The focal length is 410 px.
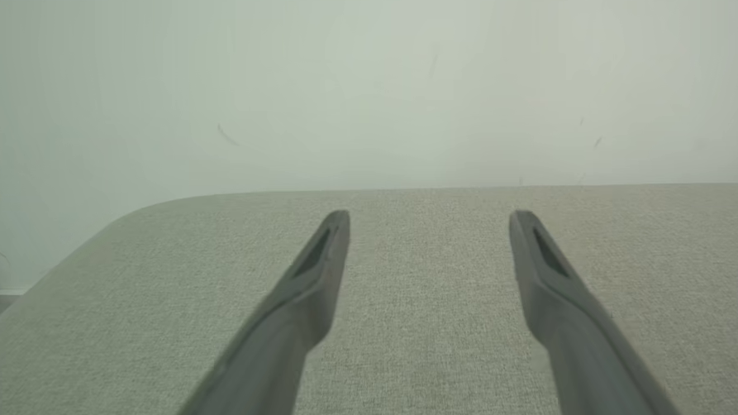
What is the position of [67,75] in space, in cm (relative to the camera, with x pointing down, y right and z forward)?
(-18.0, -40.9, 58.3)

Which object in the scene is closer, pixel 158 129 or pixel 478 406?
pixel 478 406

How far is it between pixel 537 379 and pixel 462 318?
0.059 metres

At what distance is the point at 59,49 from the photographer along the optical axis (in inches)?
22.32

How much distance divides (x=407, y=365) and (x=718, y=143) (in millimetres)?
655

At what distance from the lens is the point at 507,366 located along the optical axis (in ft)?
0.749

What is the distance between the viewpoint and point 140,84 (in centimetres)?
58.2

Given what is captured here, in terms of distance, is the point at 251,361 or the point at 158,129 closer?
the point at 251,361

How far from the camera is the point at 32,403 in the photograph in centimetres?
25.3

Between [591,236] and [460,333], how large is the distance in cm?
16.3

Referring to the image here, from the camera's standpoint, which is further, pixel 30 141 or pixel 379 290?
pixel 30 141

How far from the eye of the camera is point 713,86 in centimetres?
52.8

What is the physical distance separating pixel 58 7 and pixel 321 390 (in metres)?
0.604

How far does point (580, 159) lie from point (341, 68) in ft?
1.266

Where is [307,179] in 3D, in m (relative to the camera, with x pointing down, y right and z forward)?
(-0.042, -0.093, 0.632)

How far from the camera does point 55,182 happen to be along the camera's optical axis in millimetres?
656

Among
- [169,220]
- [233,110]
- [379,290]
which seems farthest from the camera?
[233,110]

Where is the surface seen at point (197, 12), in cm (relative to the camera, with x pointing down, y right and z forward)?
(-25.1, -22.0, 53.4)

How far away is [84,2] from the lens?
0.538 m

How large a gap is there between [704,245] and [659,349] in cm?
14.5

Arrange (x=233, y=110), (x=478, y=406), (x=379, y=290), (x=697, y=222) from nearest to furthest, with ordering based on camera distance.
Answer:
(x=478, y=406), (x=379, y=290), (x=697, y=222), (x=233, y=110)

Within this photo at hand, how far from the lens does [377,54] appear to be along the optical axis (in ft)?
1.777

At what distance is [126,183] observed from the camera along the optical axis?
0.651 metres
